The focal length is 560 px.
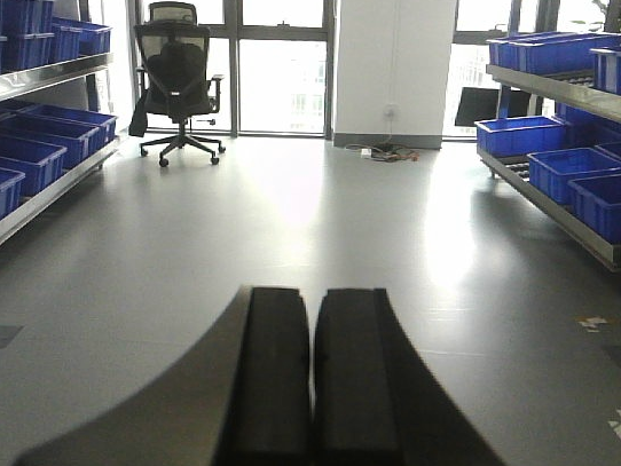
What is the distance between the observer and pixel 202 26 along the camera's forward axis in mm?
3817

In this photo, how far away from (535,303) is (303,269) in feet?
3.013

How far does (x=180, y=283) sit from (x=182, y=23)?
2.267 m

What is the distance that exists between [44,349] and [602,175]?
227.1 cm

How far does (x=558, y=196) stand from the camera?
2.617 meters

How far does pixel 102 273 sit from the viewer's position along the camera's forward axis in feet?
7.685

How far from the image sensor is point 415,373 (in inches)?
3.57

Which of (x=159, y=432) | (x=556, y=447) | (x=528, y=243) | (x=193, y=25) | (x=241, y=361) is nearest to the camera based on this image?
(x=159, y=432)

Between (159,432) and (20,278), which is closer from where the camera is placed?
(159,432)

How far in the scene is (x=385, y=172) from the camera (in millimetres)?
3935

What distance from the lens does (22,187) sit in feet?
8.078

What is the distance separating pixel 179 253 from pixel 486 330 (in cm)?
133.4

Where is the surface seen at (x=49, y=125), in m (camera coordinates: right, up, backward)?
(-1.506, 0.623, -3.228)

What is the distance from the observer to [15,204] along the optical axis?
90.29 inches

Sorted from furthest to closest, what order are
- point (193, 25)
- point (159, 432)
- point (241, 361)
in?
point (193, 25)
point (241, 361)
point (159, 432)

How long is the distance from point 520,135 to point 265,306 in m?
3.635

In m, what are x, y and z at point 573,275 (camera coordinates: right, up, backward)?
(1.097, -0.174, -2.425)

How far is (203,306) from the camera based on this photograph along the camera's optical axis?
2099 millimetres

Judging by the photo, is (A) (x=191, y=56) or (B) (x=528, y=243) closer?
(B) (x=528, y=243)

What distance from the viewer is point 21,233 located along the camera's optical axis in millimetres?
2751

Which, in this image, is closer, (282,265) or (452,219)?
(282,265)

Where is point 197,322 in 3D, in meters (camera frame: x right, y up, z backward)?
(-0.392, -0.310, -1.989)

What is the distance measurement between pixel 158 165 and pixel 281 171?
901 millimetres
